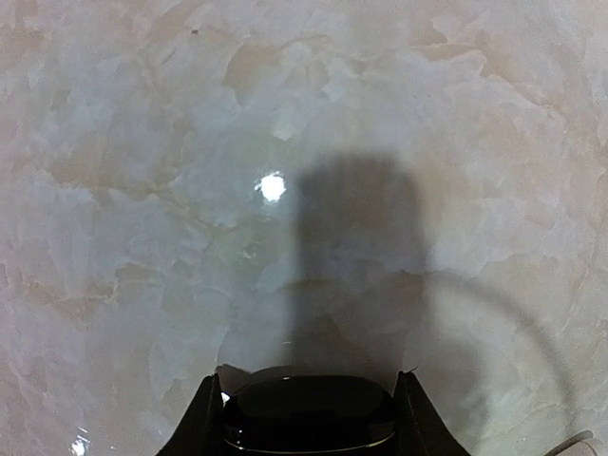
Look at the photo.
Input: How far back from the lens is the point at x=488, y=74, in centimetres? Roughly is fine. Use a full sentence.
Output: In camera coordinates, the point at x=488, y=74 has a depth of 9 centimetres.
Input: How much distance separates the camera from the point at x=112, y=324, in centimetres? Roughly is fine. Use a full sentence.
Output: Measured from the camera, the point at x=112, y=324 is 10 centimetres away.
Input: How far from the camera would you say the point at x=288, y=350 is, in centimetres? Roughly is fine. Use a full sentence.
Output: The distance between the lens and the point at x=288, y=350 is 10 centimetres.
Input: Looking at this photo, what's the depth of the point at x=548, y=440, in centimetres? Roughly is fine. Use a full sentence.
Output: Seen from the camera, the point at x=548, y=440 lies at a depth of 10 centimetres.
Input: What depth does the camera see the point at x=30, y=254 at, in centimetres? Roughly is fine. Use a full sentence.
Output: The z-distance from the camera to the point at x=30, y=254 is 10 centimetres.
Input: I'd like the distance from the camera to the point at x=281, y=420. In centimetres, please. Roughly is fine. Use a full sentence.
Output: Looking through the camera, the point at x=281, y=420 is about 8 centimetres away.
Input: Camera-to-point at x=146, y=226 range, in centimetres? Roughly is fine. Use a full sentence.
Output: Seen from the camera, the point at x=146, y=226 lies at a depth of 10 centimetres.
